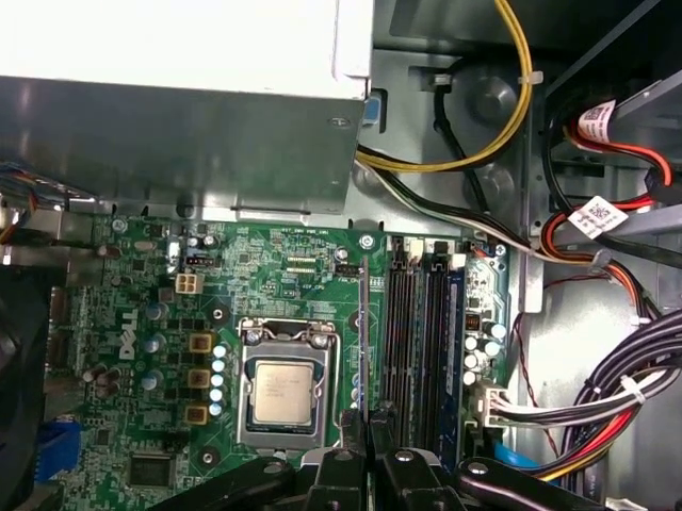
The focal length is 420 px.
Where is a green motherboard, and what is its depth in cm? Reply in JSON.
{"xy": [218, 350], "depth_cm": 21.5}
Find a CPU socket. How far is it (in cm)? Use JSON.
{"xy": [288, 398], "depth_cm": 21.7}
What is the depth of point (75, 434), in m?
0.21
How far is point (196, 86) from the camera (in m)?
0.09
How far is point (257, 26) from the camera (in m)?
0.09
